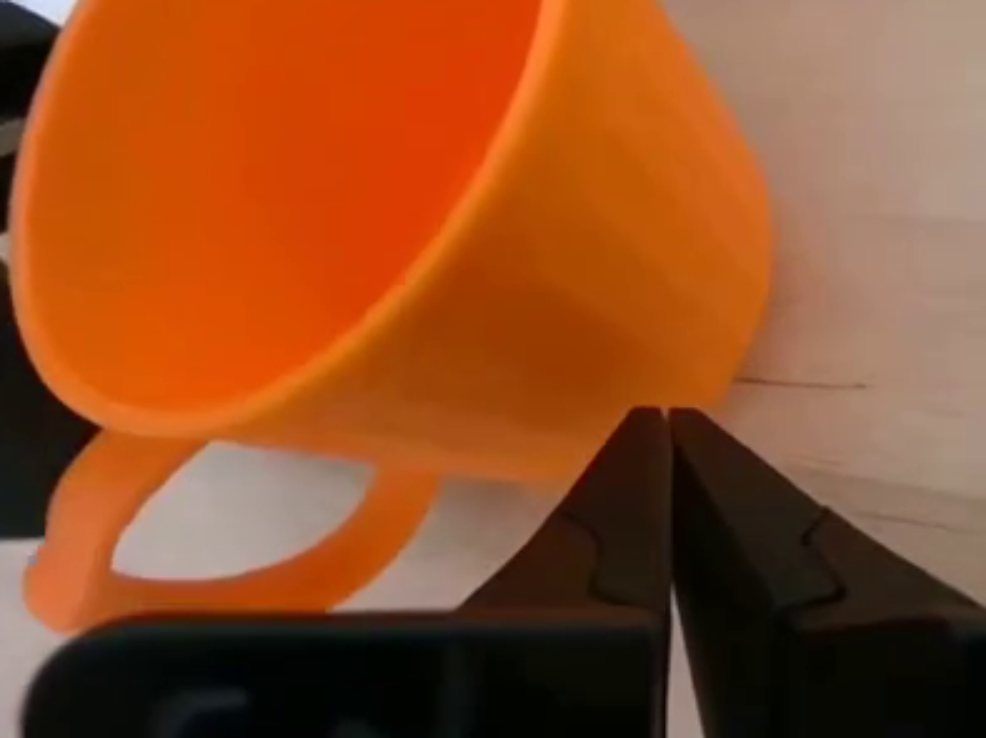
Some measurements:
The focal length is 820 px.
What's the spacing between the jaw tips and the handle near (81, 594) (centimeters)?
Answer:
8.8 cm
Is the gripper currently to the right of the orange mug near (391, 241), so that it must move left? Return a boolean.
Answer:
True
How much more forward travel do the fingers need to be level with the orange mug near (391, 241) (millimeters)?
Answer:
64 mm
